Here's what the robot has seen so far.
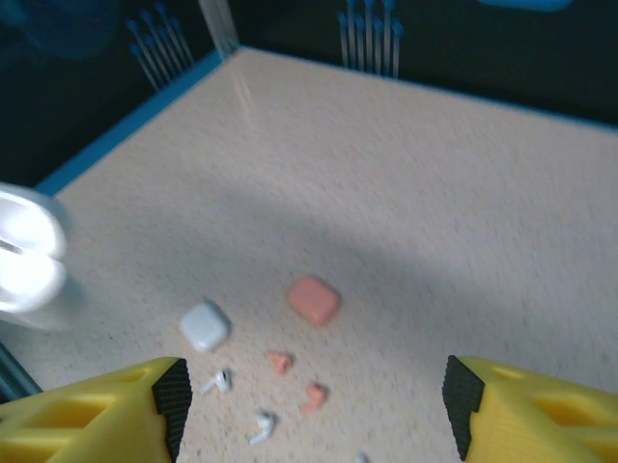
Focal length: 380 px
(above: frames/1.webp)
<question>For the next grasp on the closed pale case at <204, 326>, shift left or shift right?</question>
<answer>left</answer>
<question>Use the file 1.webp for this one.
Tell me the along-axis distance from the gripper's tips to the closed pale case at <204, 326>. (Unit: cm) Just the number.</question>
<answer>27.2</answer>
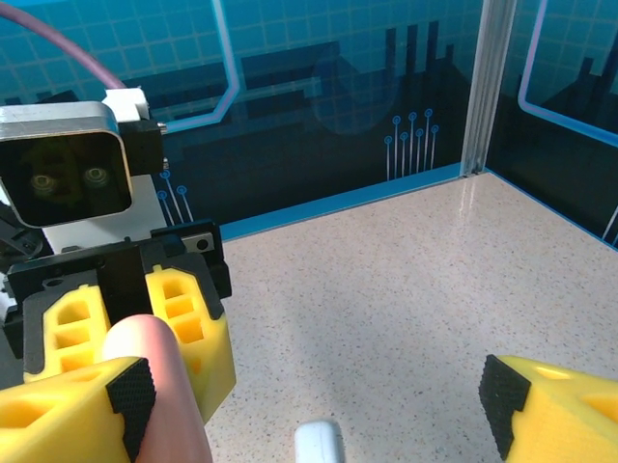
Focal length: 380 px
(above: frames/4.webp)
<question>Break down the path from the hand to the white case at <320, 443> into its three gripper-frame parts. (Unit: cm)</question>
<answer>0.8 to the right, 28.8 down, 18.2 forward</answer>
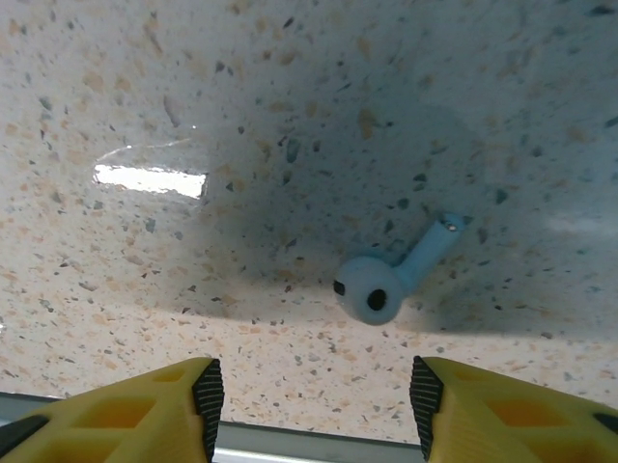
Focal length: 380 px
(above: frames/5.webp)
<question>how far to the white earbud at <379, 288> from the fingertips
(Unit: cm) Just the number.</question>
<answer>2.7</answer>
